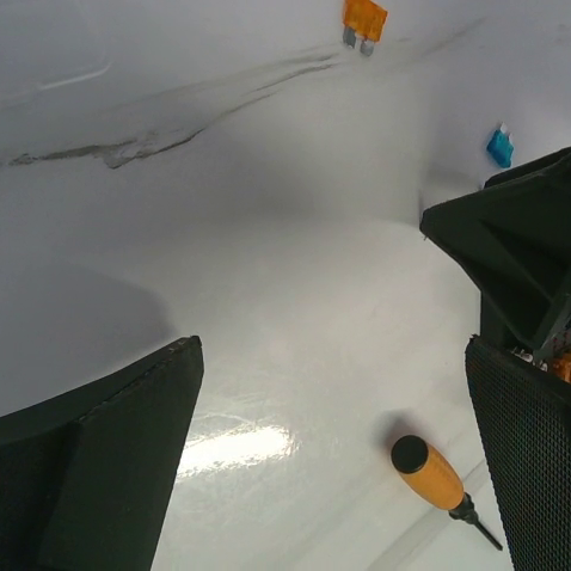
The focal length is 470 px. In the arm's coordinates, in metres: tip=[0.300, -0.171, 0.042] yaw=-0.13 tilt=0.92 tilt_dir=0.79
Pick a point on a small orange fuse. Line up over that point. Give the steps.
Small orange fuse: at (363, 16)
Spot straight below the gripper: (258, 319)
Error right in the picture ≈ 0.048 m
Error up in the picture ≈ 0.115 m
Picture right, in the arm's axes = (cos(yaw), sin(yaw)) = (cos(-0.13), sin(-0.13)) = (0.992, -0.130)
Picture up, in the arm's axes = (-sin(yaw), cos(yaw)) = (0.130, 0.992)
Move = error right × picture right + error up × picture up = 0.048 × (0.992, -0.130) + 0.115 × (0.130, 0.992) = (0.063, 0.108) m
Goal = tip + move = (0.300, -0.171) + (0.063, 0.108) = (0.363, -0.063) m
Distance to move = √(0.063² + 0.108²) = 0.125 m
Lined up to begin with (within 0.02 m)? 0.125 ≥ 0.02, so no
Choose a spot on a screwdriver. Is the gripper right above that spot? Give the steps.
Screwdriver: at (422, 466)
Spot straight below the gripper: (258, 319)
Error right in the picture ≈ 0.070 m
Error up in the picture ≈ -0.078 m
Picture right, in the arm's axes = (cos(yaw), sin(yaw)) = (cos(-0.13), sin(-0.13)) = (0.992, -0.130)
Picture up, in the arm's axes = (-sin(yaw), cos(yaw)) = (0.130, 0.992)
Move = error right × picture right + error up × picture up = 0.070 × (0.992, -0.130) + (-0.078) × (0.130, 0.992) = (0.059, -0.086) m
Goal = tip + move = (0.300, -0.171) + (0.059, -0.086) = (0.359, -0.257) m
Distance to move = √(0.059² + (-0.086)²) = 0.104 m
Lined up (within 0.02 m)? 0.104 ≥ 0.02, so no
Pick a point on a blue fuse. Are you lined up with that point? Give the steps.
Blue fuse: at (498, 147)
Spot straight below the gripper: (258, 319)
Error right in the picture ≈ 0.144 m
Error up in the picture ≈ 0.071 m
Picture right, in the arm's axes = (cos(yaw), sin(yaw)) = (cos(-0.13), sin(-0.13)) = (0.992, -0.130)
Picture up, in the arm's axes = (-sin(yaw), cos(yaw)) = (0.130, 0.992)
Move = error right × picture right + error up × picture up = 0.144 × (0.992, -0.130) + 0.071 × (0.130, 0.992) = (0.152, 0.052) m
Goal = tip + move = (0.300, -0.171) + (0.152, 0.052) = (0.452, -0.119) m
Distance to move = √(0.152² + 0.052²) = 0.161 m
Lined up (within 0.02 m)? 0.161 ≥ 0.02, so no
